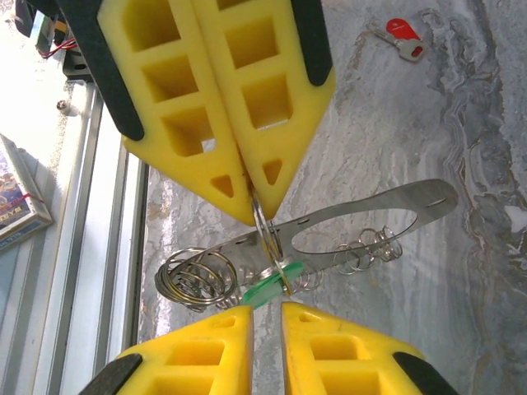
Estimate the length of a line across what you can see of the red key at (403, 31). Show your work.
Real size ≈ 3.1 cm
Edges: (389, 20), (413, 39)
Apparent size = √((413 − 389)² + (39 − 20)²) = 31 px
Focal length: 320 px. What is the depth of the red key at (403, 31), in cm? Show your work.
Depth = focal length × real size / apparent size = 320 × 3.1 / 31 = 32.0 cm
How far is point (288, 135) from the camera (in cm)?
7.4
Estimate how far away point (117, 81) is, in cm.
6.9
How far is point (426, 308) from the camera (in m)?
0.227
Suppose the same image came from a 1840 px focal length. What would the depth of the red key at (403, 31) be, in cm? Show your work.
Depth = focal length × real size / apparent size = 1840 × 3.1 / 31 = 184.0 cm
